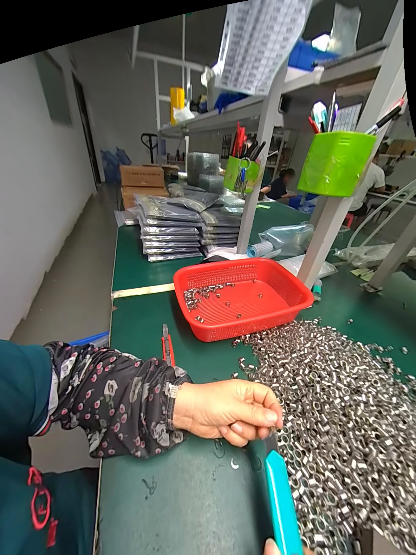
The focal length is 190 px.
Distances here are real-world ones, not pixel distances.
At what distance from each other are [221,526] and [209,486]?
31mm

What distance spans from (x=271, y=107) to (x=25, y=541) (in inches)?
31.31

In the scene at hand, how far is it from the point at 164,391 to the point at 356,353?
0.38 meters

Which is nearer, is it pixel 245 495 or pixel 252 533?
pixel 252 533

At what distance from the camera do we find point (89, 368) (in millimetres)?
263

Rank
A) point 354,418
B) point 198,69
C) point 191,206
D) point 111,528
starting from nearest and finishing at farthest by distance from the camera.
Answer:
point 111,528, point 354,418, point 191,206, point 198,69

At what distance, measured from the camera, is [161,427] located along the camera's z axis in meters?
0.23

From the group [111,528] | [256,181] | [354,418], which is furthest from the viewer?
[256,181]

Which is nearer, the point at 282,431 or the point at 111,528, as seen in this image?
the point at 111,528

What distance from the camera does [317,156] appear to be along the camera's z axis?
0.30 meters

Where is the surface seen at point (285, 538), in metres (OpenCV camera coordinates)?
(0.065, 0.219, 0.161)

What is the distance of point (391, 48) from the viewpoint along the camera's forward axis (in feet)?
0.82

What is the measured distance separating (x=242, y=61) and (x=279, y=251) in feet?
1.76

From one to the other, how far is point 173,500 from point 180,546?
3.1cm

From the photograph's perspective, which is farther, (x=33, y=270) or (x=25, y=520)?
(x=33, y=270)

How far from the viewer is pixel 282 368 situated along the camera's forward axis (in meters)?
0.33

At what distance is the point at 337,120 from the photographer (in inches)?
12.48

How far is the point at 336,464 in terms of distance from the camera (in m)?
0.24

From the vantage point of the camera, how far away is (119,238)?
944 mm

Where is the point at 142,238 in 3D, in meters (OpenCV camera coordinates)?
(-0.210, -0.127, 0.617)

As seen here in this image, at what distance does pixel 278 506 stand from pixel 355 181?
424 millimetres

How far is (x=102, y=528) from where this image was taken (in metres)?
0.20

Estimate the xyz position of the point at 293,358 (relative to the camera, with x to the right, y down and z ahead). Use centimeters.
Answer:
(15.2, 14.4, 34.2)
